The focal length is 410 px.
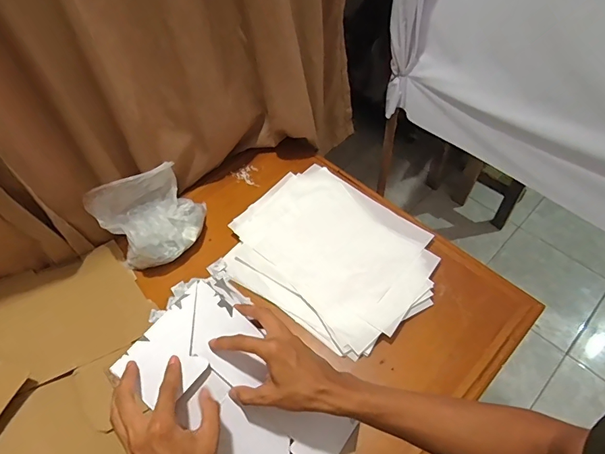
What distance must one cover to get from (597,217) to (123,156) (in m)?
1.10

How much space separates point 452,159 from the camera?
6.033ft

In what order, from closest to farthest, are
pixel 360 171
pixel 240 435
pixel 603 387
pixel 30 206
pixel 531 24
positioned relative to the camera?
pixel 240 435
pixel 30 206
pixel 531 24
pixel 603 387
pixel 360 171

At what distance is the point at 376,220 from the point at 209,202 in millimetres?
410

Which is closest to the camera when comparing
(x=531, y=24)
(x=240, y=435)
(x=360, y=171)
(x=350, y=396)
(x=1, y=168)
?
(x=350, y=396)

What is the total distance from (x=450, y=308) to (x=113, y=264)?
28.77 inches

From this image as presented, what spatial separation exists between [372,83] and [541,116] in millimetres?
1071

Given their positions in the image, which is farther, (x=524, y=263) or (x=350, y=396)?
(x=524, y=263)

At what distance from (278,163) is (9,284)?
653 mm

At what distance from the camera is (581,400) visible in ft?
4.60

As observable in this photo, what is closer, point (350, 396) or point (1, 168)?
point (350, 396)

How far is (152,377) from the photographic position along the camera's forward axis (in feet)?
1.59

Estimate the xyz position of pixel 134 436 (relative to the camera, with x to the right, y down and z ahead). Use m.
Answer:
(-0.166, 0.207, 0.410)

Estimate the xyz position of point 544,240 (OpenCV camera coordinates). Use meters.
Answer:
(1.060, 0.061, 1.811)

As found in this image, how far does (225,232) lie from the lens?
943 mm

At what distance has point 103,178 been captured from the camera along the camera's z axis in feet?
2.75

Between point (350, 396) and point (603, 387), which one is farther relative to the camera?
point (603, 387)

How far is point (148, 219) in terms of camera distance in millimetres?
894

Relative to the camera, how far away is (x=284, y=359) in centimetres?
46.3

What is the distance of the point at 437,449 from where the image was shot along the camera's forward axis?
0.44m

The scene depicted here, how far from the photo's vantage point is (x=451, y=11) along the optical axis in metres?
0.99

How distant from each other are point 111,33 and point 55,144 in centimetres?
22.0

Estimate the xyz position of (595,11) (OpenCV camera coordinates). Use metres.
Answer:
(0.541, -0.399, 0.765)
